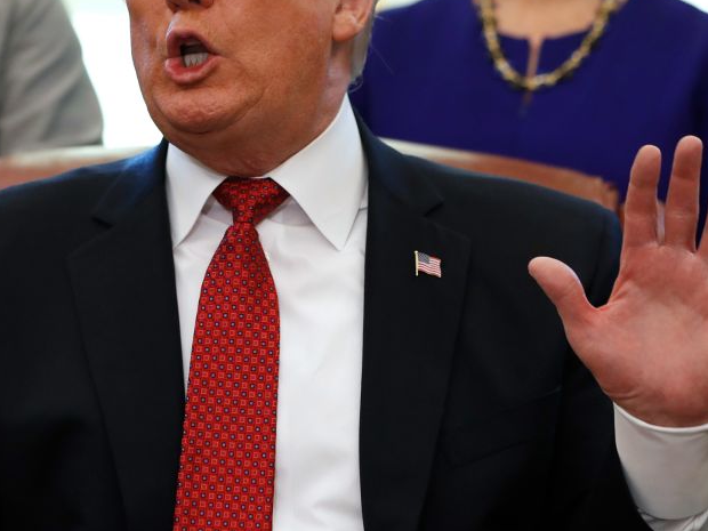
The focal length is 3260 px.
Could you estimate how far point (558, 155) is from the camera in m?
5.35

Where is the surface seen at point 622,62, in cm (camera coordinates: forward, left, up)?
(548, -45, 34)

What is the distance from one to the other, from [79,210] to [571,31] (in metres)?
1.88

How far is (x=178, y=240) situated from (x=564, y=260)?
455mm

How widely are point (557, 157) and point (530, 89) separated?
0.66 feet

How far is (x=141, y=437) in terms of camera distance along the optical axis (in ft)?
11.6

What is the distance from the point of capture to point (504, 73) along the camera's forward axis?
5.56m

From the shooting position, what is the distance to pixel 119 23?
8101 millimetres

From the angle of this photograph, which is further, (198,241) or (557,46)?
(557,46)

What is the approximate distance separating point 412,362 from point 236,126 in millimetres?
366

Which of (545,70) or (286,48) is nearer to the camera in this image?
(286,48)

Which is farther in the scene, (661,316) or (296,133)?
(296,133)

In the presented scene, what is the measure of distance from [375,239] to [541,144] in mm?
1649

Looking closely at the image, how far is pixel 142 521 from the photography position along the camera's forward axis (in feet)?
11.3

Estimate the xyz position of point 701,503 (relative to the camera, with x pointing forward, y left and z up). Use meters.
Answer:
(3.25, -0.35, -0.24)

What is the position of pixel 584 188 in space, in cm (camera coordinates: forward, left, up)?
(445, -31, 10)

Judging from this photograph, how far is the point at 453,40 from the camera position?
570 cm

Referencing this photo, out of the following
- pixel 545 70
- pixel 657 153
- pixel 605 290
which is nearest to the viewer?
pixel 657 153

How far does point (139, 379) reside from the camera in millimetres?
3592

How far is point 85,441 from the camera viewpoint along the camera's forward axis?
3.56 m

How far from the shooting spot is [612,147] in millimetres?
5304

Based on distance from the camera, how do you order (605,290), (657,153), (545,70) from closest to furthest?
(657,153)
(605,290)
(545,70)

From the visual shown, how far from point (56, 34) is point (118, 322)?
84.3 inches
